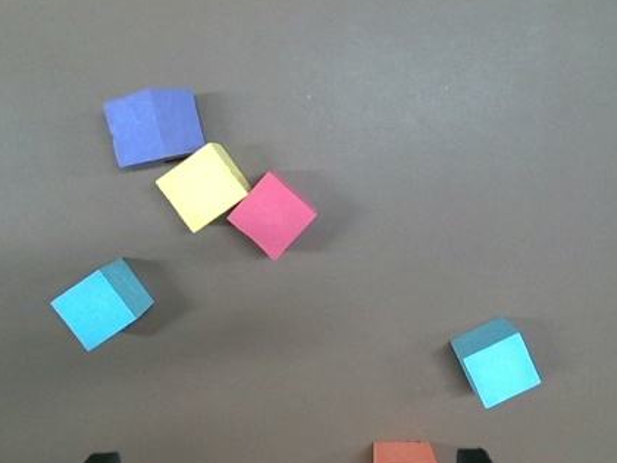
**Question:** Which of the two gets the smaller horizontal pixel coordinate, the blue block near <107, 300> or the yellow cube near <204, 185>?
1. the blue block 2. the yellow cube
**Answer:** 1

**Question:** Swiping the blue block near <107, 300> toward the gripper: right or left, from the camera's view?
1. left 2. right
**Answer:** 2

**Question:** To bring the pink block near <273, 215> toward the blue cube near <153, 122>, should the gripper drag it leftward in the image?
1. yes 2. no
**Answer:** 1

